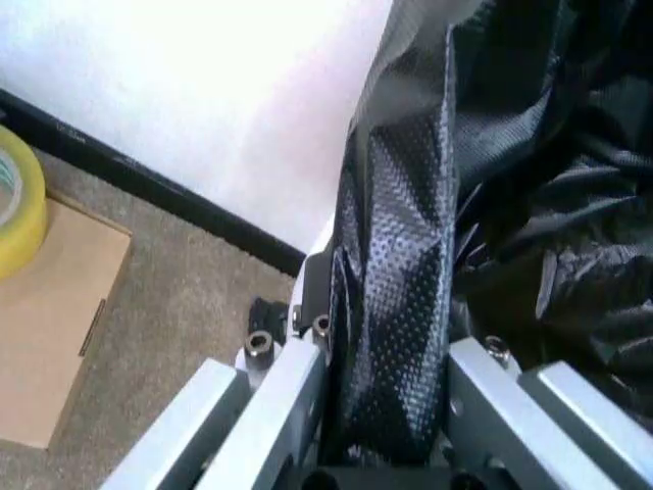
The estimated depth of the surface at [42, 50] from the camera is 13.4 inches.
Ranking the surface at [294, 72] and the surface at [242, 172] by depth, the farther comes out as the surface at [242, 172].
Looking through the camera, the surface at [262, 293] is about 21.0 inches away.
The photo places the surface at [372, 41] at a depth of 12.4 inches.
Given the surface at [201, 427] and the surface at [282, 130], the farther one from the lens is the surface at [282, 130].
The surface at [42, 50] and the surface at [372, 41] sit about 13.5 inches from each other.
